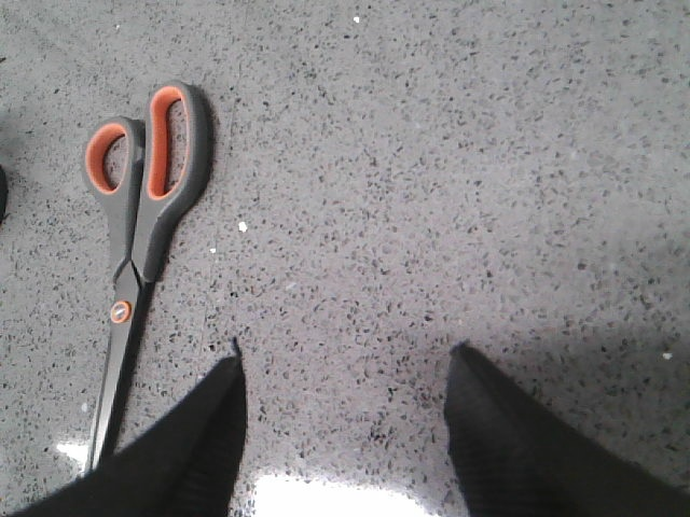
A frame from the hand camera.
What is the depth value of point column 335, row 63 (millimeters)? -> approximately 249 millimeters
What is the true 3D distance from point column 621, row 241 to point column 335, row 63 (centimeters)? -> approximately 14.7 centimeters
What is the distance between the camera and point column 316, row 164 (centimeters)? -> approximately 23.6 centimeters
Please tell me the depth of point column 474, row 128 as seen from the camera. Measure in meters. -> approximately 0.210 meters
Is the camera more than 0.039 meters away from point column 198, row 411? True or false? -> true
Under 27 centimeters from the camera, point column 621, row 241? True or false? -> true
